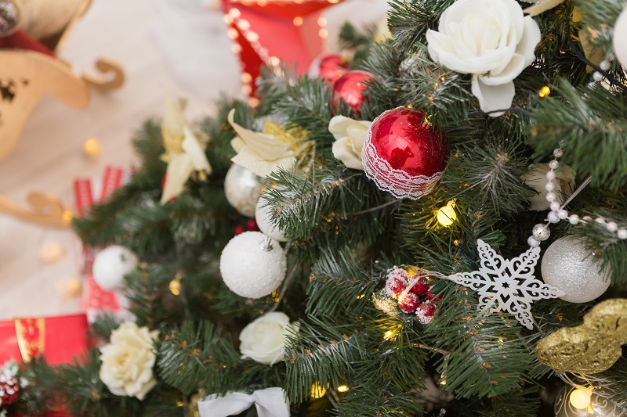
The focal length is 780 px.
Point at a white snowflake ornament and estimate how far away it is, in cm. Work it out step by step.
Location: (507, 283)
Endpoints: (449, 275), (560, 296)
Size in the image = √((560 − 449)² + (296 − 275)²) = 113 px
Real size ≈ 10.0 cm
Depth = focal length × real size / size in the image = 780 × 10.0 / 113 = 69.0 cm
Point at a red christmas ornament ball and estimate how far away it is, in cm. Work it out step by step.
Location: (404, 153)
Endpoints: (388, 110), (421, 196)
Size in the image = √((421 − 388)² + (196 − 110)²) = 92 px
Real size ≈ 8.1 cm
Depth = focal length × real size / size in the image = 780 × 8.1 / 92 = 68.7 cm
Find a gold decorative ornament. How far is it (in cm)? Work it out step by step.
Location: (181, 150)
Endpoints: (178, 98), (182, 192)
Size in the image = √((182 − 178)² + (192 − 98)²) = 94 px
Real size ≈ 11.5 cm
Depth = focal length × real size / size in the image = 780 × 11.5 / 94 = 95.4 cm
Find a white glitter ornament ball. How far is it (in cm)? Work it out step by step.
Location: (252, 265)
Endpoints: (224, 248), (280, 282)
Size in the image = √((280 − 224)² + (282 − 248)²) = 66 px
Real size ≈ 6.6 cm
Depth = focal length × real size / size in the image = 780 × 6.6 / 66 = 78.0 cm
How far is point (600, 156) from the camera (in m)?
0.593
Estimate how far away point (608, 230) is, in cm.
62.2
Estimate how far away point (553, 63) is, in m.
0.698
